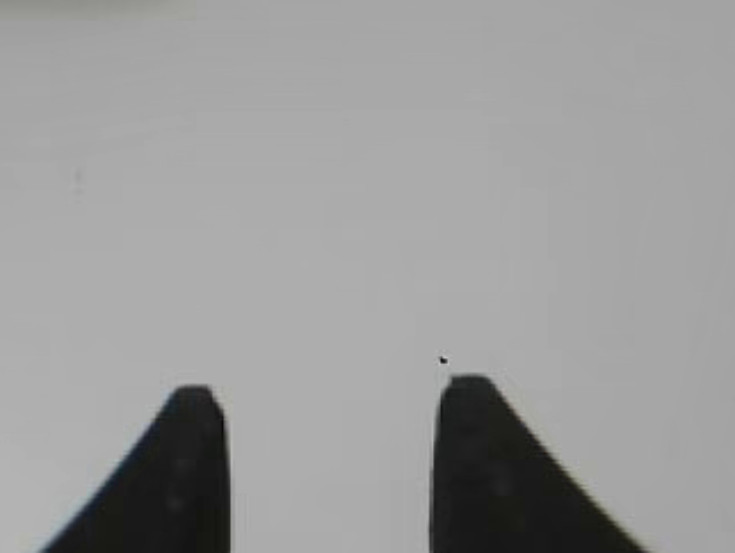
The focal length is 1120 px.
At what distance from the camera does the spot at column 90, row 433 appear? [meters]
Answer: 0.366 m
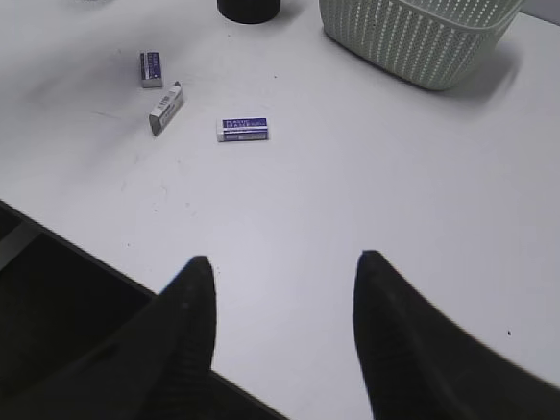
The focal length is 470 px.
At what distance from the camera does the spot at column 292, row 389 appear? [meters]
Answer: 0.318 m
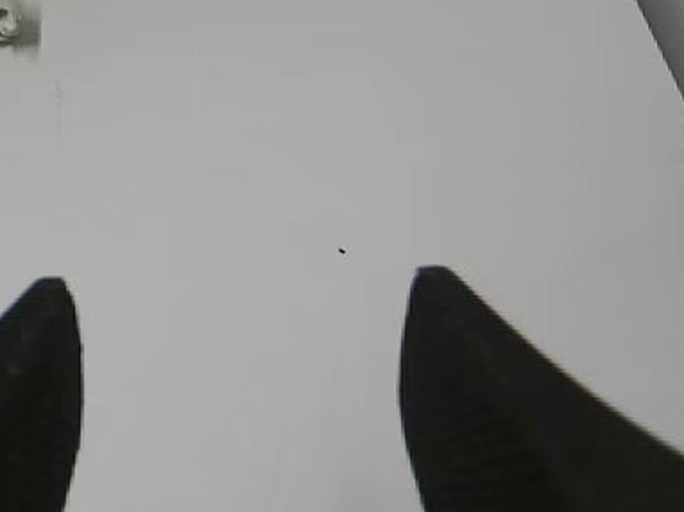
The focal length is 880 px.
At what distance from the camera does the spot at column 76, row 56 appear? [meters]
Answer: 0.427 m
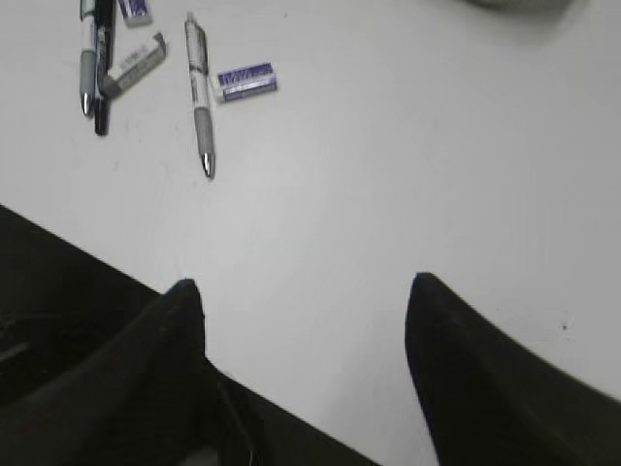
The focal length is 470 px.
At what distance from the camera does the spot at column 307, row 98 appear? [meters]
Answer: 0.365 m
